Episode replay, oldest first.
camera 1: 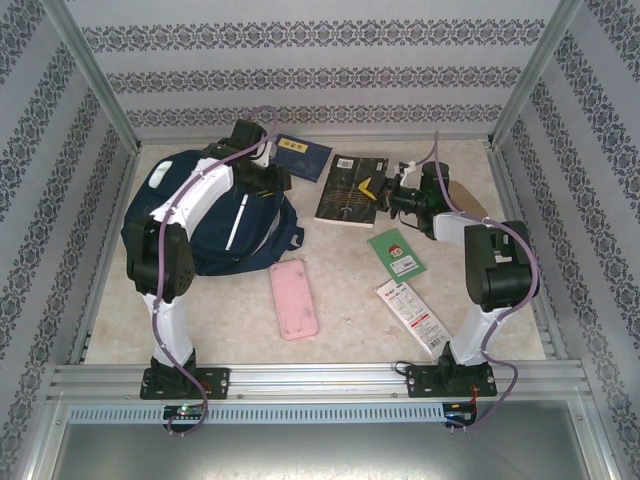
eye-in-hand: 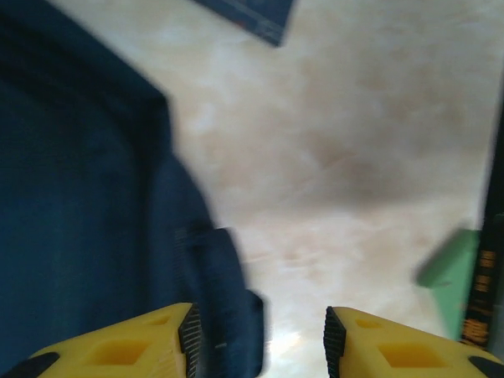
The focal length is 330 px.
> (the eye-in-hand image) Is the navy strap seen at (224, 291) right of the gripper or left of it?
Left
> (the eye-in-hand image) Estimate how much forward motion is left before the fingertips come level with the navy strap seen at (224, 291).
About 6.0 cm
